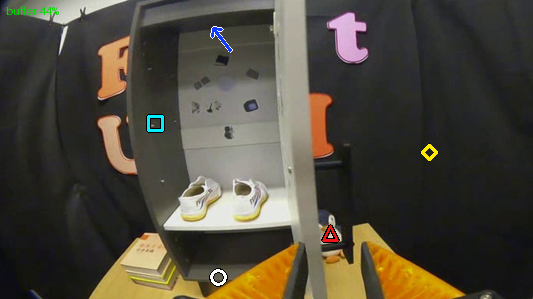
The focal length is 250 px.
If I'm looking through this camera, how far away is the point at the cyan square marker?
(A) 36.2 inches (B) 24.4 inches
(B) 24.4 inches
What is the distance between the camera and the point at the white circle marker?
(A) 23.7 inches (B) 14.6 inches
(A) 23.7 inches
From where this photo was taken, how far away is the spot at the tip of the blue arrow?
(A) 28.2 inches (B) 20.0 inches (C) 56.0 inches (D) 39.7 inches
(A) 28.2 inches
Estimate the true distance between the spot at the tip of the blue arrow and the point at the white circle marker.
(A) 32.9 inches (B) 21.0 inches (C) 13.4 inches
(A) 32.9 inches
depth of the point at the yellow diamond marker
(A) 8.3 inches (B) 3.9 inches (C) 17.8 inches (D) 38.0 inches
(D) 38.0 inches
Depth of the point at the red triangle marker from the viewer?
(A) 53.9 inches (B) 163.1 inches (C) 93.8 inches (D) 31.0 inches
(D) 31.0 inches
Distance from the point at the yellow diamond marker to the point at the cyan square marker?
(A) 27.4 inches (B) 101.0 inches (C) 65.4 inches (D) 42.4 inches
(D) 42.4 inches
